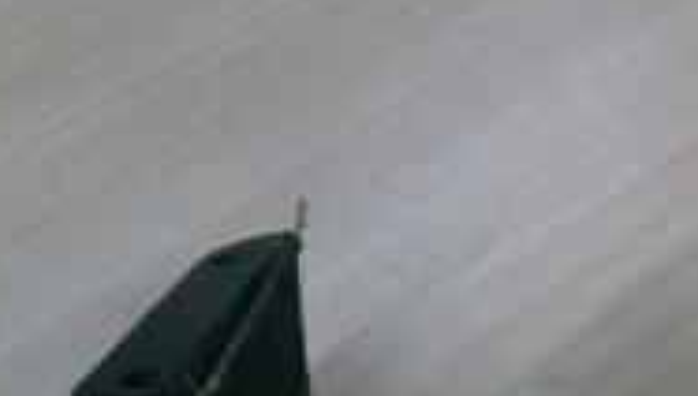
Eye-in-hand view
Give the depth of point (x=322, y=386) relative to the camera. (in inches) approximately 4.6 inches
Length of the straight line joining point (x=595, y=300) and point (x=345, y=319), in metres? approximately 0.037 metres
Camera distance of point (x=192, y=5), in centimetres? approximately 14.7 centimetres
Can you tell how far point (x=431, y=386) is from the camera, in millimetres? approximately 114 millimetres
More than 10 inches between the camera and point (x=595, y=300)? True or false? false
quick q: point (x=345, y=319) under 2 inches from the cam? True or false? false
